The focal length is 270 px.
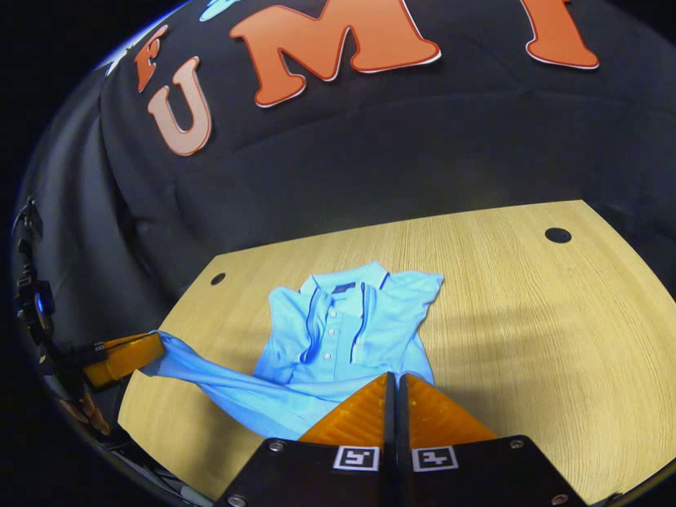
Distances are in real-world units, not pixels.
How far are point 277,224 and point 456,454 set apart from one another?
2.190 ft

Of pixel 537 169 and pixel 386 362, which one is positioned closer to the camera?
pixel 386 362

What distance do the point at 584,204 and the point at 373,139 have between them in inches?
19.62

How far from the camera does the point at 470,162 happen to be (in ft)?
1.41

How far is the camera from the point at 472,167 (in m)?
0.44

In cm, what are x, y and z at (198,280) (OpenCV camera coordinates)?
(-42.4, 8.4, 70.8)

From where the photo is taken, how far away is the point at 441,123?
0.39 m

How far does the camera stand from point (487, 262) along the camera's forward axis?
1.223 ft

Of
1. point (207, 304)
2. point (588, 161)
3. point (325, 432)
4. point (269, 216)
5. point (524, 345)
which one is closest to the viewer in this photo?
point (325, 432)

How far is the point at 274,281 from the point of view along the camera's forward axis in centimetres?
55.3

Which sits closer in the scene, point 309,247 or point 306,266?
point 306,266

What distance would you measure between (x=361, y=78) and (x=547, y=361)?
1.794 feet

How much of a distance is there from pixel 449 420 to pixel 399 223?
0.53 metres

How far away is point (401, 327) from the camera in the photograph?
315 millimetres

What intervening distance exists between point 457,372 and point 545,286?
0.636 ft

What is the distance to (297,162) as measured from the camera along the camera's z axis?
20.69 inches

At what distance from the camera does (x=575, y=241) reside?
1.051ft

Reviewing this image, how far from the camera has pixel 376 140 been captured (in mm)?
450

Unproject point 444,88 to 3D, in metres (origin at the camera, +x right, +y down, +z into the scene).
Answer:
(0.159, -0.322, 0.335)

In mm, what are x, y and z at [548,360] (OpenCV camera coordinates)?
(227, 137, 199)

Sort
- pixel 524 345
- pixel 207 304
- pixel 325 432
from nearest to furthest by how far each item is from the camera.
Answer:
pixel 325 432 < pixel 524 345 < pixel 207 304

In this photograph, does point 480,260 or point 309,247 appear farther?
point 309,247

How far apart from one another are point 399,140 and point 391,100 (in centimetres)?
9.1
